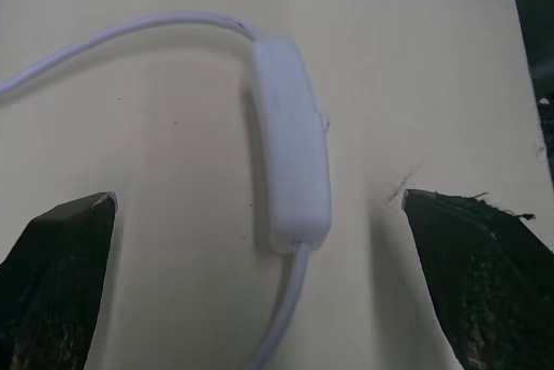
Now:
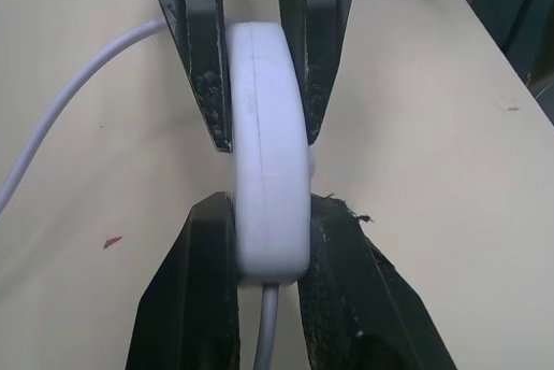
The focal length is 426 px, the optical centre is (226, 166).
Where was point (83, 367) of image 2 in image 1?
[33, 19]
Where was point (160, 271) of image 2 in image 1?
on the gripper
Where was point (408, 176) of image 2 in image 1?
out of view
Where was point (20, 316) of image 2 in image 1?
out of view
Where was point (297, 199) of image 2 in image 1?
moved
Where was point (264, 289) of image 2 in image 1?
on the gripper
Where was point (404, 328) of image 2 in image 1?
on the gripper
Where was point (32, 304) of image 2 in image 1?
out of view
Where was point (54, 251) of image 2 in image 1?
out of view
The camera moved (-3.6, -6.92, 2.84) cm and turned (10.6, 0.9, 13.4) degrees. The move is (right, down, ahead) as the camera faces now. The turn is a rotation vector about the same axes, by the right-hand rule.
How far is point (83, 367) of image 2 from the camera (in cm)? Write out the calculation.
Match in image 1: (33, 19)
Lens distortion: small
With the camera's turn undone = (33, 19) rotated by (-10.6, -0.9, -13.4) degrees = (13, 149)
Parallax in y = 149 - 367 = -218 px
Pixels from centre = 149 - 166 = -17 px
Depth = (focal length * move down - pixels from centre * move ahead) / parallax = (426 * (-6.92) - (-17) * 2.84) / (-218) = (-2947.92 - (-48.28)) / (-218) = -2899.64 / (-218) = 13.3 cm
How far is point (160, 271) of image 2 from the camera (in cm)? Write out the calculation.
Match in image 1: it moves with the camera, so can't triangulate
Depth by eye: about 7.2 cm
